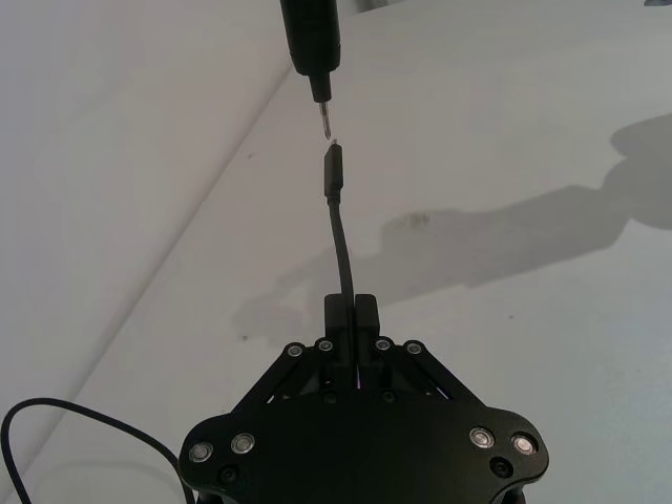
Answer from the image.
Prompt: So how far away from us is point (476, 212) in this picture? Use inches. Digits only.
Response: 14.1

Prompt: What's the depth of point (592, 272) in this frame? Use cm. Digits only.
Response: 29.0

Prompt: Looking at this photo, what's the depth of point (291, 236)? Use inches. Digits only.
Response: 15.9

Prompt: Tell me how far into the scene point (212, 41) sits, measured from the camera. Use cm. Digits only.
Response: 50.1

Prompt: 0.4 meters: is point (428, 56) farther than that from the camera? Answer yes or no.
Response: yes

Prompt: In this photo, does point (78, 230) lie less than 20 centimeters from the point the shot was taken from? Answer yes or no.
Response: no

